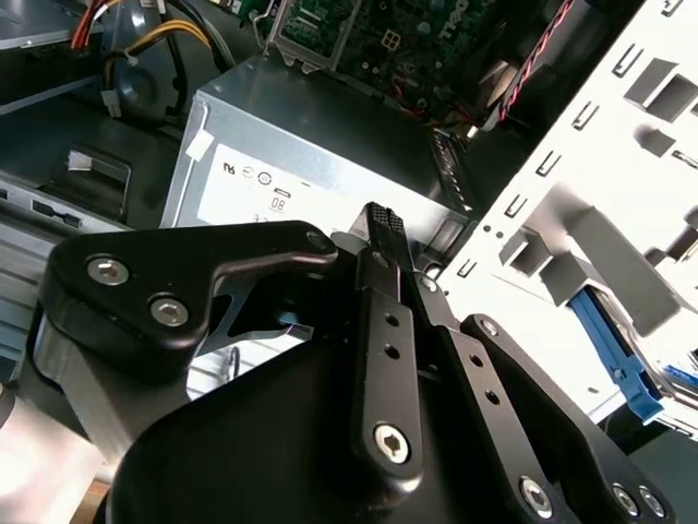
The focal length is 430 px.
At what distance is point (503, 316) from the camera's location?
445mm

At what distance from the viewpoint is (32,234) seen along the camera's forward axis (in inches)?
8.31

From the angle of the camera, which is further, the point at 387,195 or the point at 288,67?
the point at 288,67

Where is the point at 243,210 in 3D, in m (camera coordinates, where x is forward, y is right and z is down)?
(0.215, -0.052, -0.025)

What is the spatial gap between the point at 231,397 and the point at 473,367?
5.1 centimetres

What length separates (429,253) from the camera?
0.705ft

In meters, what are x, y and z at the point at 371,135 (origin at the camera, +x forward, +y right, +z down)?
(0.245, 0.014, -0.070)

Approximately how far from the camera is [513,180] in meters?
0.18

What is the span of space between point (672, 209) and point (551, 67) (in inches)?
10.92

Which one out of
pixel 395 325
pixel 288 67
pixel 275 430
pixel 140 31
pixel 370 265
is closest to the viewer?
pixel 275 430

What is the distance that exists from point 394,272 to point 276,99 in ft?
0.46

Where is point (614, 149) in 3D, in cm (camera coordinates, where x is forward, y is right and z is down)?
(34.1, 21.3, -8.8)

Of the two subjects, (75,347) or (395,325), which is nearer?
(75,347)

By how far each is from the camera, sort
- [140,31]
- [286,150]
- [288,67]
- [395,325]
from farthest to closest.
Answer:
[140,31]
[288,67]
[286,150]
[395,325]

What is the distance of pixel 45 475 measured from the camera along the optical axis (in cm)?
37.4

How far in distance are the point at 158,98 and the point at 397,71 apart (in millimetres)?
185

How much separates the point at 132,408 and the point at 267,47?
0.876ft

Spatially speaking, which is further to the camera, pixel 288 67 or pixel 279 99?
pixel 288 67

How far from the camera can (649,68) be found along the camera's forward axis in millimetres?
294

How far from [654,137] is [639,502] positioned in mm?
343

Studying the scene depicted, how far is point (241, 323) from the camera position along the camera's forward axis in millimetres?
104

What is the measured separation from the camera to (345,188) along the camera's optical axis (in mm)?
206

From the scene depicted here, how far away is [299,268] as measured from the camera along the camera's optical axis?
0.11 meters
